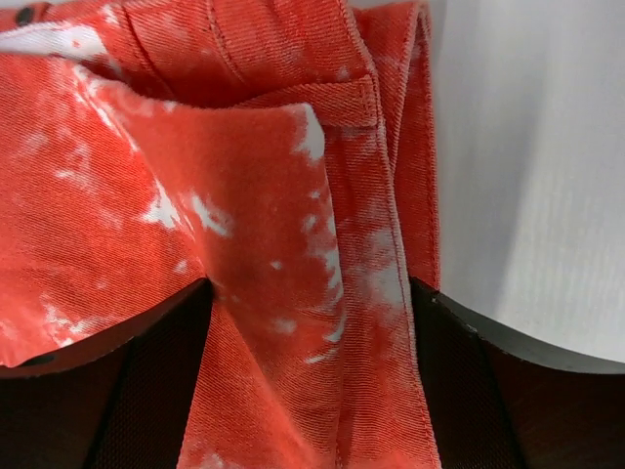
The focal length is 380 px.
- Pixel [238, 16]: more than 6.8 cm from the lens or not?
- yes
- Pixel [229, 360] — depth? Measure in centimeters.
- About 14.9 cm.
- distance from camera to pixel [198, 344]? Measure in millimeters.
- The depth is 135 mm.
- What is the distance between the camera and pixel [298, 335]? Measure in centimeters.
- 13.3 cm.
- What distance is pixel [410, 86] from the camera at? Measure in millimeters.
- Close to 122 mm.
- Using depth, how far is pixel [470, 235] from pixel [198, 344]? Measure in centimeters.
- Estimated: 10.7 cm.
